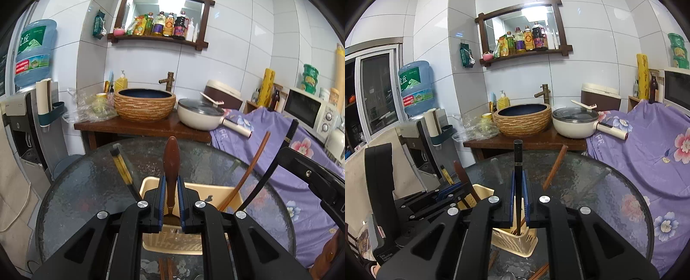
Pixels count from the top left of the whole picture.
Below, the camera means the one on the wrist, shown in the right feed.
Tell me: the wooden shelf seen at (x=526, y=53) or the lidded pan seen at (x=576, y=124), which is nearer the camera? lidded pan
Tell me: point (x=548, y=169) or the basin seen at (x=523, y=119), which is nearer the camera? point (x=548, y=169)
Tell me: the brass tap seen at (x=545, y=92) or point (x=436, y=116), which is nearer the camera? point (x=436, y=116)
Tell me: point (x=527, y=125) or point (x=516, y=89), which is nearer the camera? point (x=527, y=125)
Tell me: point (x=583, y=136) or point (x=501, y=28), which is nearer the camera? point (x=583, y=136)
